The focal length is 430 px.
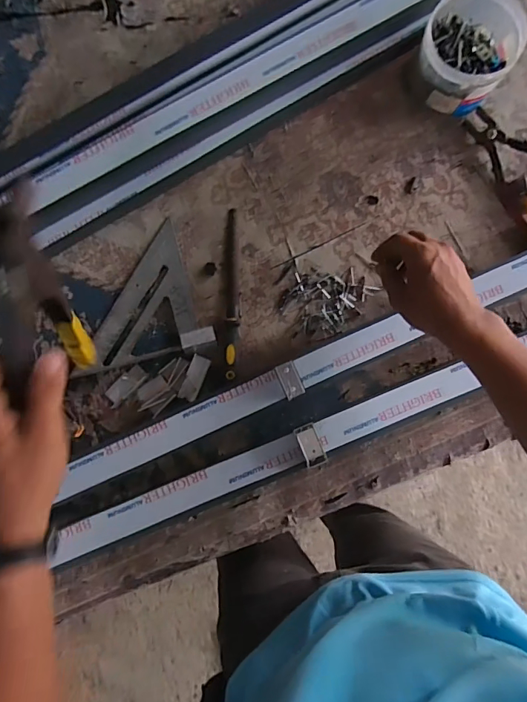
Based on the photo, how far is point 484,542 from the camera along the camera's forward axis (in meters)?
1.29

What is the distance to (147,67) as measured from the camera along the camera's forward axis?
60.8 centimetres

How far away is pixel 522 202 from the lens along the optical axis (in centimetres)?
57.7

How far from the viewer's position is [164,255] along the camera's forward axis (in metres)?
0.58

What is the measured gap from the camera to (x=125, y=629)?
4.235 feet

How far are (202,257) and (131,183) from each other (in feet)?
0.42

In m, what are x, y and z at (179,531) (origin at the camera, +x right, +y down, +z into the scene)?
(-0.108, 0.233, 0.559)

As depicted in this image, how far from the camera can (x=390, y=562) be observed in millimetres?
542

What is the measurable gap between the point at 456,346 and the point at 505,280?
195mm

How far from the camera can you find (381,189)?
0.59 meters

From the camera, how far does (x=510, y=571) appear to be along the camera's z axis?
130.3 centimetres

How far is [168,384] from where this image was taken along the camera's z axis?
1.841 feet

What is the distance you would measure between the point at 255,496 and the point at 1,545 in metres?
0.31

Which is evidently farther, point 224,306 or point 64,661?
point 64,661

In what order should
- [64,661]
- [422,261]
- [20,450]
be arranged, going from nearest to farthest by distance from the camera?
[20,450], [422,261], [64,661]

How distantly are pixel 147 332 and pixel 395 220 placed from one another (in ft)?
1.21

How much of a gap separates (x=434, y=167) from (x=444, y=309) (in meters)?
0.27

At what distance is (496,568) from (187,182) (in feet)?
4.47

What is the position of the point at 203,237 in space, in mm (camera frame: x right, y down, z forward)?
(-81, -154, 587)

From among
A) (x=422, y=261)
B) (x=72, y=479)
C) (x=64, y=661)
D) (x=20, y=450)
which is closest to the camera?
(x=20, y=450)

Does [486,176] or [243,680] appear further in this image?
[486,176]

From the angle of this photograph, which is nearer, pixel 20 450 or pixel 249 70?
pixel 20 450

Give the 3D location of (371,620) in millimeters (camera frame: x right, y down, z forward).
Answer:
(96, 238, 384)
